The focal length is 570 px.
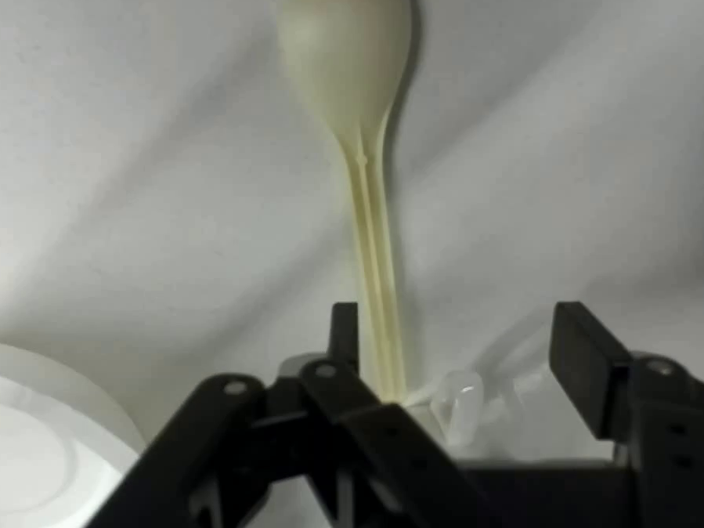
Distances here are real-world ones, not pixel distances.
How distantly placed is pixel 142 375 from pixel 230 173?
7.9 centimetres

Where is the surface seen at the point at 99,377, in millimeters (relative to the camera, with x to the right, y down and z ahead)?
(-86, 39, 196)

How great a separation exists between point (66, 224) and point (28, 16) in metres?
0.058

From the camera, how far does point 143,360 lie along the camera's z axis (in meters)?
0.196

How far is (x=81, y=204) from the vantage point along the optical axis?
17.2 centimetres

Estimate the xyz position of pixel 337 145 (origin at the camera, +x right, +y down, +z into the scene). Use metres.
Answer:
(-0.005, -0.036, 0.173)

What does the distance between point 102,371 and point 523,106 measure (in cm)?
16.3

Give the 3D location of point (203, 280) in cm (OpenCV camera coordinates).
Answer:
(-4.8, 0.5, 18.7)

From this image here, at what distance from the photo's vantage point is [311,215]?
18.2 cm

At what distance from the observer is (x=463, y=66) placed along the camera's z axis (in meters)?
0.169

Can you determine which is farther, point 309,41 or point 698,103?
point 698,103

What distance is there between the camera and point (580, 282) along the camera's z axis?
0.205 m

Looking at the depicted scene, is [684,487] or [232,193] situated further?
[232,193]

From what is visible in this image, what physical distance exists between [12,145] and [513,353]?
0.178 meters

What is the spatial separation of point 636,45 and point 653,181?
4.6 centimetres

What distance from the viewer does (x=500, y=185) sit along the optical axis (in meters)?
0.186

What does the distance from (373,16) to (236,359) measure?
11.9 cm

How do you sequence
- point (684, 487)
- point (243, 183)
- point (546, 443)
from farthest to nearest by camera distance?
point (546, 443)
point (243, 183)
point (684, 487)

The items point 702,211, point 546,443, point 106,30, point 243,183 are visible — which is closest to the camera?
point 106,30

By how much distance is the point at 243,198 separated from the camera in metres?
0.177

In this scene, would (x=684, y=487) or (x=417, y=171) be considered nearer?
(x=684, y=487)

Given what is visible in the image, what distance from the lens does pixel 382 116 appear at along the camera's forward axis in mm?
169

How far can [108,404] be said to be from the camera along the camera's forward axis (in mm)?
170
